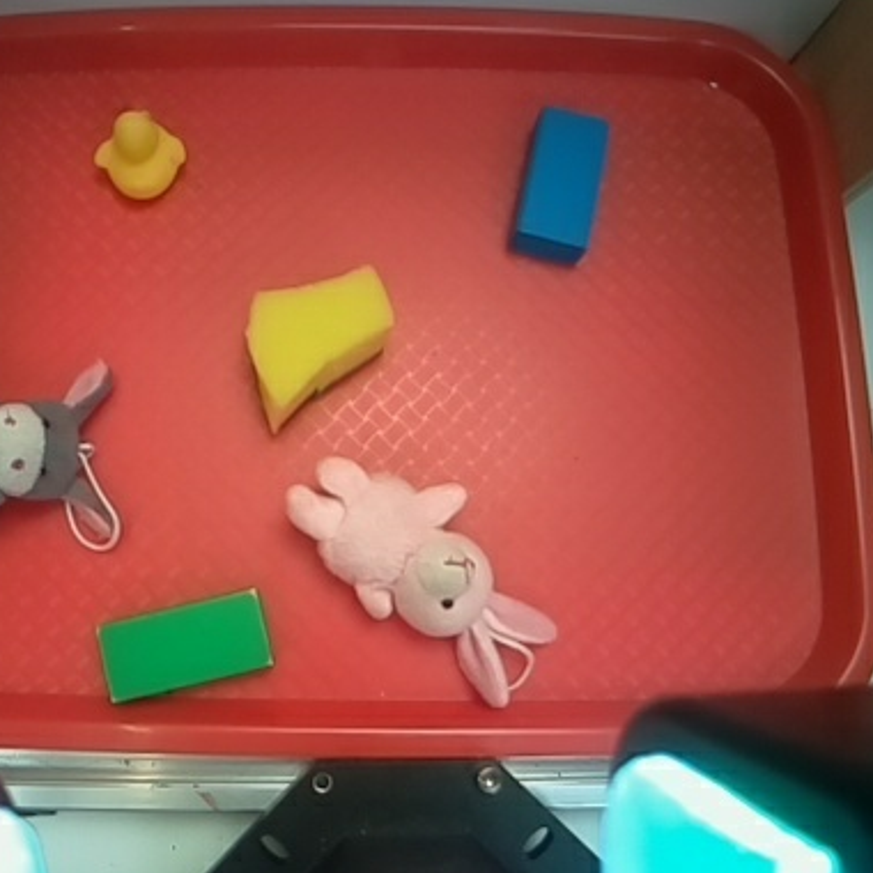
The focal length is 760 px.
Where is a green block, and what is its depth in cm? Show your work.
Pixel: (184, 644)
Opposite edges: (104, 666), (267, 628)
Size in pixels = sqrt((267 - 104)^2 + (666 - 628)^2) = 167 px
True size: about 6.1 cm
Distance = focal length * true size / size in pixels = 760 * 6.1 / 167 = 27.8 cm
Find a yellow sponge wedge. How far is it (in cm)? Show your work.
Pixel: (318, 343)
Opposite edges: (254, 366), (392, 330)
Size in pixels = sqrt((392 - 254)^2 + (366 - 330)^2) = 143 px
True size: about 5.2 cm
Distance = focal length * true size / size in pixels = 760 * 5.2 / 143 = 27.6 cm
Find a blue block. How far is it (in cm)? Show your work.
Pixel: (559, 182)
Opposite edges: (524, 179), (599, 195)
Size in pixels = sqrt((599 - 524)^2 + (195 - 179)^2) = 77 px
True size: about 3.1 cm
Distance = focal length * true size / size in pixels = 760 * 3.1 / 77 = 30.6 cm
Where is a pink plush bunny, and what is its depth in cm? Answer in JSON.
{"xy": [416, 568], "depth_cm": 26.4}
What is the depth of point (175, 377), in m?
0.300
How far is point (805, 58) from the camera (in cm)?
31.7
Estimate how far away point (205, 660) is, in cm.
27.4
